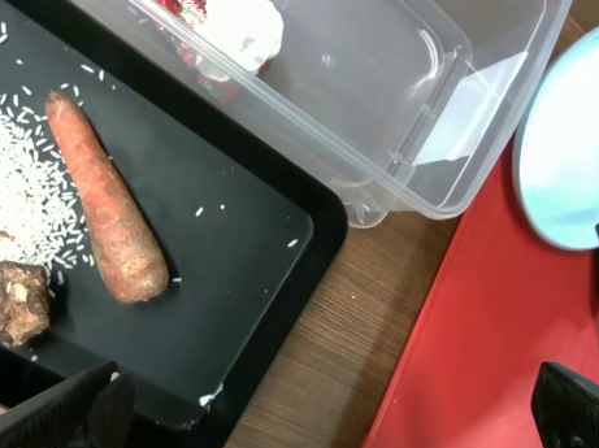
The red tray at [515, 313], left or right of the fingertips, and how much (cm)?
15.8 centimetres right, more or less.
I'd like the distance from the camera to the red tray at [515, 313]. Give it in cm.
The camera is 36.2 centimetres from the red tray at [515, 313].
Left/right offset of the black tray at [196, 339] with respect to the end effector (cm)?
About 8.6 centimetres left.
